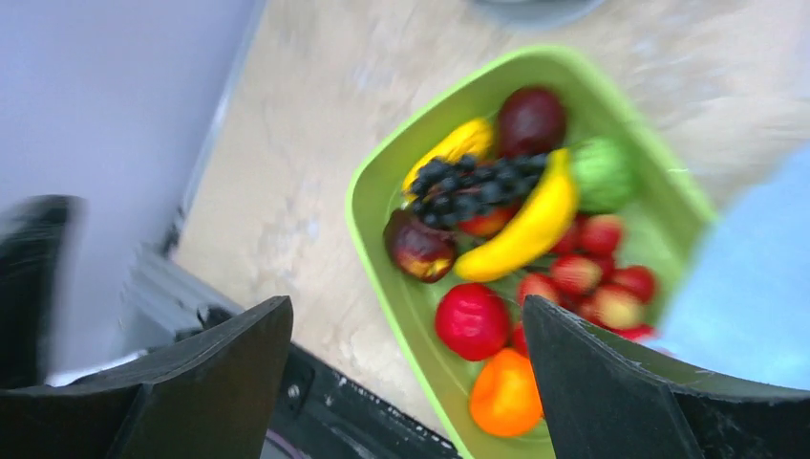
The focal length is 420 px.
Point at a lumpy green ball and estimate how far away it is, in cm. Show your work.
Position in the image: (603, 172)
Opposite edges: (597, 136), (612, 211)
Span in the image = sqrt((612 - 597)^2 + (211 - 136)^2) = 76 px
True span ≈ 6.8 cm
Depth = focal length * true span / span in the image = 420 * 6.8 / 76 = 37.6 cm
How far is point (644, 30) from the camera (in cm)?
41.6
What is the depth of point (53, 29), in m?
0.483
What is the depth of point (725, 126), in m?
0.380
